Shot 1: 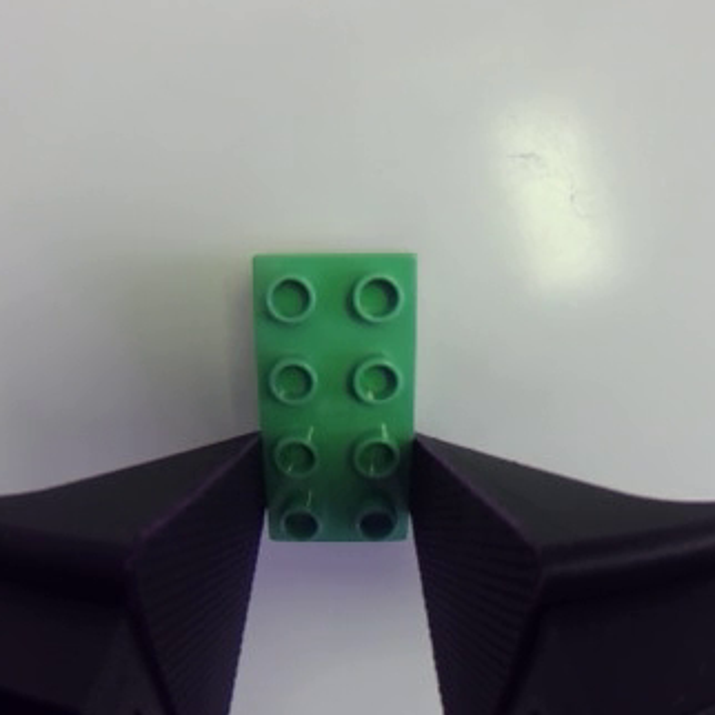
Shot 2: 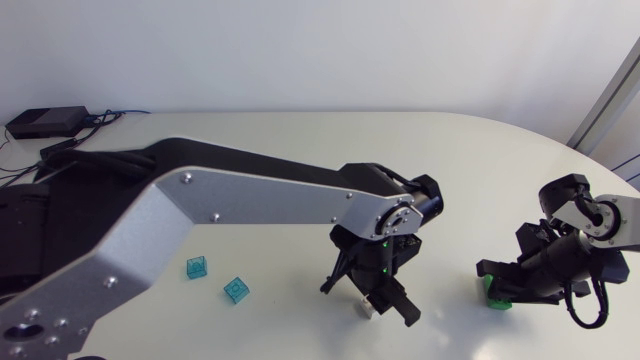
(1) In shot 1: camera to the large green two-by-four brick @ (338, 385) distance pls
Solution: The camera is 4.2 inches from the large green two-by-four brick @ (338, 385).
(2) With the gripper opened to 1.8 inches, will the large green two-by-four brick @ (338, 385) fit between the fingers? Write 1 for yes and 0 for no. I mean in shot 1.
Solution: 1
